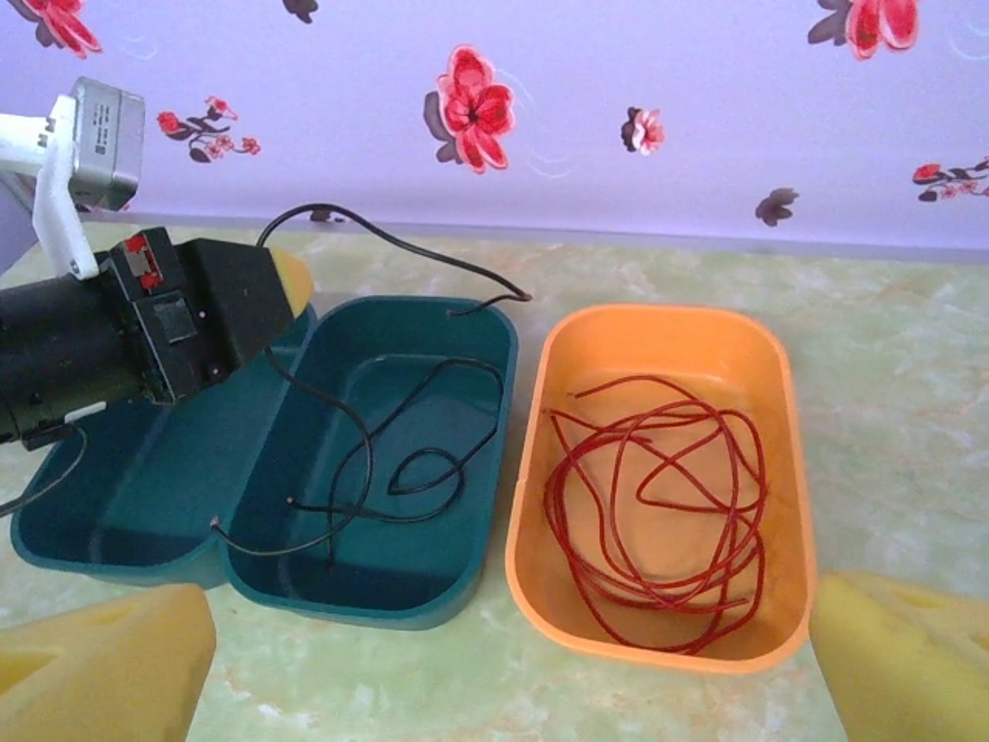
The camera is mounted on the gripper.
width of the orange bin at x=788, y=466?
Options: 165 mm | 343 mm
165 mm

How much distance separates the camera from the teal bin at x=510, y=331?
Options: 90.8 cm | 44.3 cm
44.3 cm

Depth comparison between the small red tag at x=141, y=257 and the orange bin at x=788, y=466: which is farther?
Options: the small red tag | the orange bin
the orange bin

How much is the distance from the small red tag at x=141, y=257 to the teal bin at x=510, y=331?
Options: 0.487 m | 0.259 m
0.259 m

